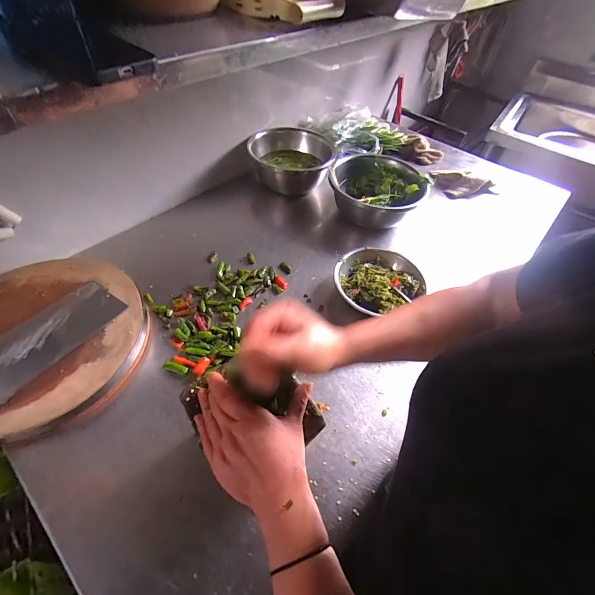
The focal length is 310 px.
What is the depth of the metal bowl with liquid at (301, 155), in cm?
87.3
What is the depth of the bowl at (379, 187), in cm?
81.7
